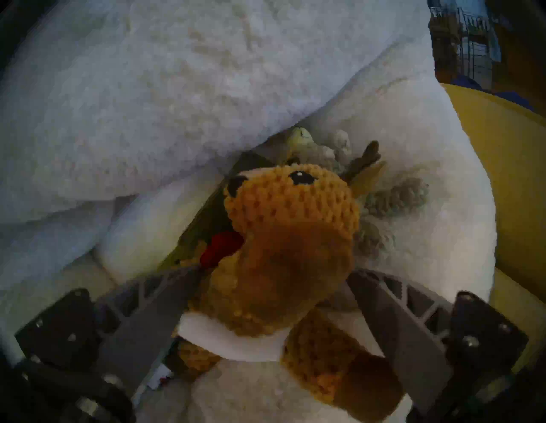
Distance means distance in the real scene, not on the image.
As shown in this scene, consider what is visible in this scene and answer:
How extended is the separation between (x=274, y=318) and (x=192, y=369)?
0.090 meters

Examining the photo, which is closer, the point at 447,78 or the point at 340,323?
the point at 340,323

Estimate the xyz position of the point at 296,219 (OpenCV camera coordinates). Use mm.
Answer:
(10, 3, 86)

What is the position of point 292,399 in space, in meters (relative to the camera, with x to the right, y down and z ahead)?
(0.010, 0.093, 0.090)

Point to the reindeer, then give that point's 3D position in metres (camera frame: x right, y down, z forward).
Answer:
(290,221), at (0.008, 0.004, 0.086)

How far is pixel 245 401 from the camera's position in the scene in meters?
0.094

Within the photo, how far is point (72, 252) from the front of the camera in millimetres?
165

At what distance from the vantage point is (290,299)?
87 mm

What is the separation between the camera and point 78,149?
0.241 feet

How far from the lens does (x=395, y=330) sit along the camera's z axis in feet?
0.224

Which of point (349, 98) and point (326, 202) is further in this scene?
point (349, 98)

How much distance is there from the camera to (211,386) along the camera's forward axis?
4.28 inches

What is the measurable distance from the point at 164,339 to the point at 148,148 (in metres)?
0.087

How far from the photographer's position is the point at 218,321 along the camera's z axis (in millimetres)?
97

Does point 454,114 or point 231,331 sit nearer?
point 231,331

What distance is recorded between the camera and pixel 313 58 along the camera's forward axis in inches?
4.20

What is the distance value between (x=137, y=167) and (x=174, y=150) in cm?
2.2

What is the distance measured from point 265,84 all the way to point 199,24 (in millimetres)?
45
